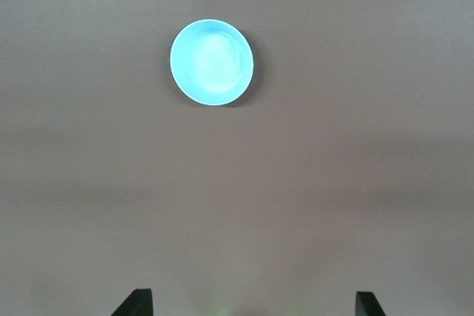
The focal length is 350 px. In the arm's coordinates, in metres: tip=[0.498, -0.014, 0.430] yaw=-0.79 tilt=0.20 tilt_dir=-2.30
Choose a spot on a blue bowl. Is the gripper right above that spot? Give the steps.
Blue bowl: at (212, 62)
Spot straight below the gripper: (267, 127)
Offset right in the image ≈ -0.083 m
Offset up in the image ≈ 0.106 m
Image right, in the arm's axes = (cos(yaw), sin(yaw)) = (cos(-0.79), sin(-0.79)) = (0.704, -0.710)
Image up, in the arm's axes = (-sin(yaw), cos(yaw)) = (0.710, 0.704)
Move = offset right × image right + offset up × image up = -0.083 × (0.704, -0.710) + 0.106 × (0.710, 0.704) = (0.017, 0.134) m
New position = tip + move = (0.498, -0.014) + (0.017, 0.134) = (0.515, 0.120) m
Length of the move = √(0.017² + 0.134²) = 0.135 m
Lined up (within 0.02 m)? 0.135 ≥ 0.02, so no
